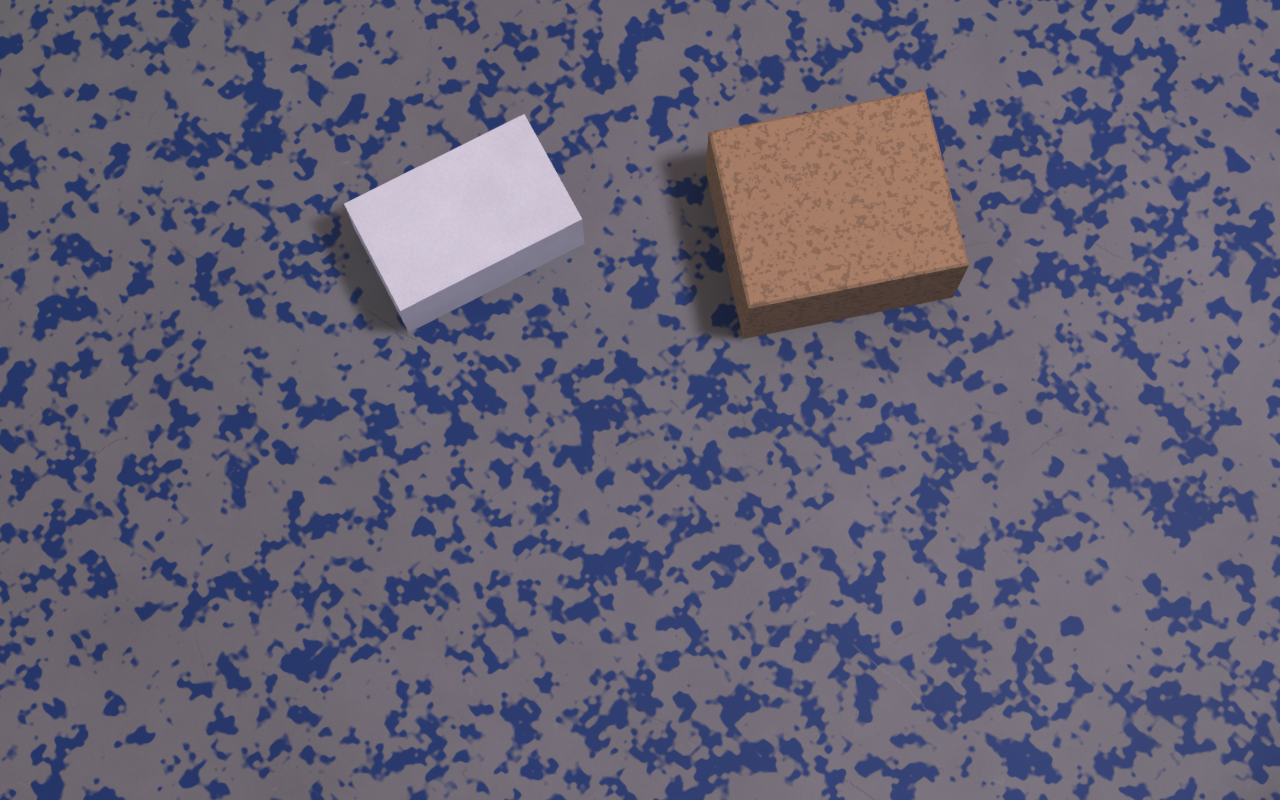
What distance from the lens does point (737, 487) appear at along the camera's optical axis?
2.144 feet

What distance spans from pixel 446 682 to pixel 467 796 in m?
0.034

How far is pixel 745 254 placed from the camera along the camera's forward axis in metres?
0.634

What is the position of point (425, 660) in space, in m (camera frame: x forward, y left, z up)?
(0.641, 0.063, -0.077)

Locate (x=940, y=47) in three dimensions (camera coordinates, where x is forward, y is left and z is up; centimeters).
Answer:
(68.7, -9.5, 11.1)

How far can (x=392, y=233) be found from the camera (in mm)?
647

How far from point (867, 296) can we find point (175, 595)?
0.735ft

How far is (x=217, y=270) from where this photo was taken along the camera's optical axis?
67.0cm

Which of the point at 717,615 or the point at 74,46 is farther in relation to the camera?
the point at 74,46

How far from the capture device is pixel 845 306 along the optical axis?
0.651 meters

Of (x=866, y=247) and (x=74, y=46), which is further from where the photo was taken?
(x=74, y=46)

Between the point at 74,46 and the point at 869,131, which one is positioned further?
the point at 74,46

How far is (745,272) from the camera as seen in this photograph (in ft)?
2.075

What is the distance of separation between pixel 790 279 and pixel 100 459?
215 millimetres

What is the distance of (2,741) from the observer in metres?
0.636

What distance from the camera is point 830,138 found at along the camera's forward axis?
0.642 m
